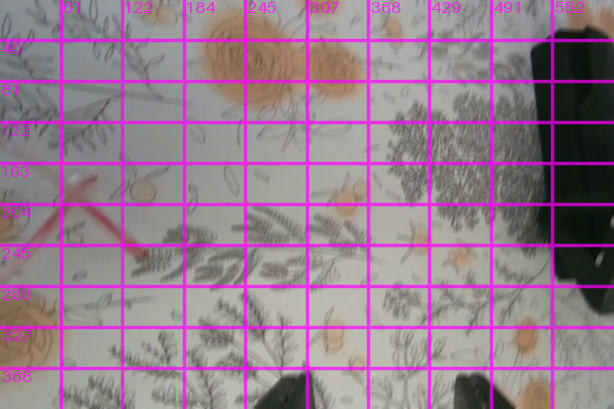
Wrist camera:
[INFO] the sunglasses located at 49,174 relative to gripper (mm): left: 118, up: 20 and forward: 84
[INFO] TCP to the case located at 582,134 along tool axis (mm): 216
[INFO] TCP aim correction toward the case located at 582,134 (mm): right: 124 and up: 3
